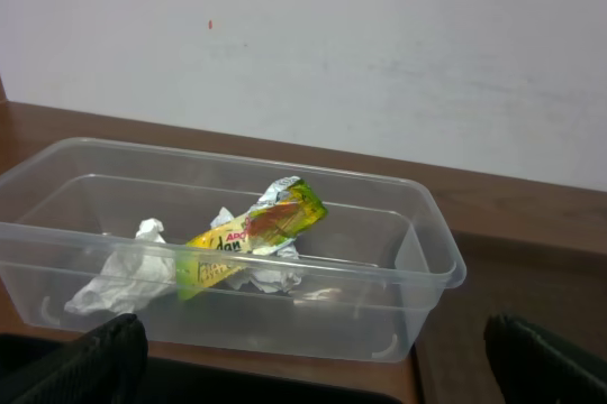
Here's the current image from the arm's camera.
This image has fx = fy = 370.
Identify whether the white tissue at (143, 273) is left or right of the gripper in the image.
Left.
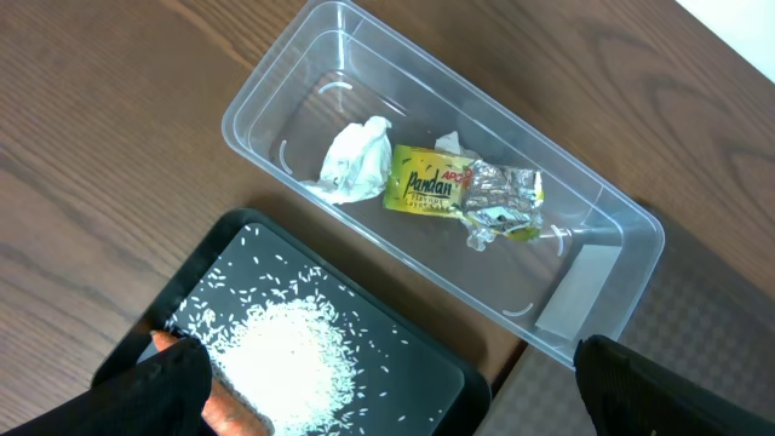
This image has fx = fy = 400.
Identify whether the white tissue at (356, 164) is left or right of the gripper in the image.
Left.
